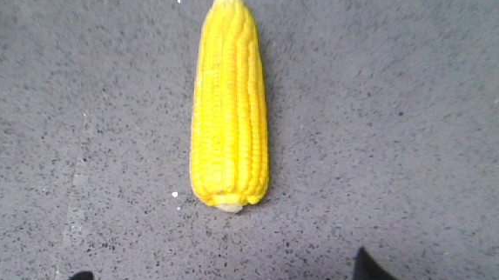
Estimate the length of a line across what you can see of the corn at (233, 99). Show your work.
Actual size: about 4.7 cm
Endpoints: (194, 99), (264, 99)
Size in the image = 264 - 194 = 70 px
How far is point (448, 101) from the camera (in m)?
0.327
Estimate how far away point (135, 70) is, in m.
0.343
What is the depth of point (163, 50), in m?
0.350
